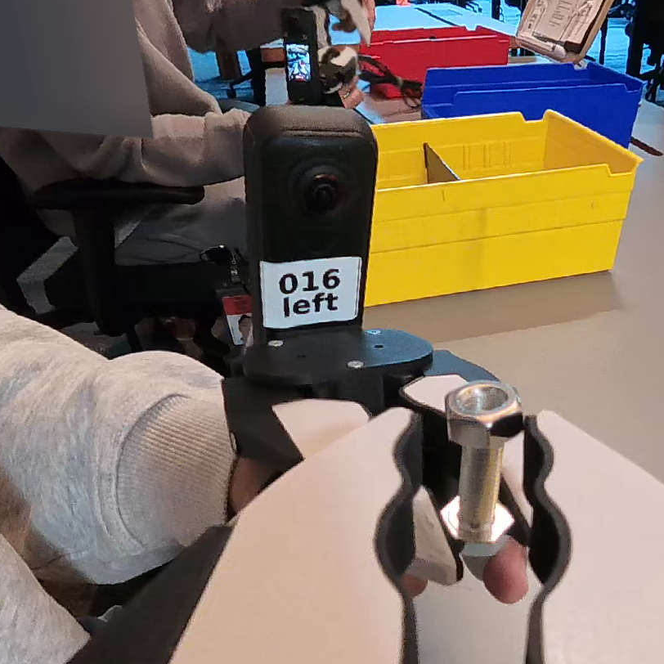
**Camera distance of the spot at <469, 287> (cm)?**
It's 59.9 centimeters away.

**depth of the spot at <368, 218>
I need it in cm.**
It's 26.2 centimeters away.

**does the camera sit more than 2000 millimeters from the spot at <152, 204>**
No.

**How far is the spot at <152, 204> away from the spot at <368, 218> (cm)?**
Roughly 88.1 centimeters in a straight line.

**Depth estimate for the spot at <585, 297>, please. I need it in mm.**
It's roughly 572 millimeters from the lens.

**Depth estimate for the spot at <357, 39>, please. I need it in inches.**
Approximately 54.8 inches.

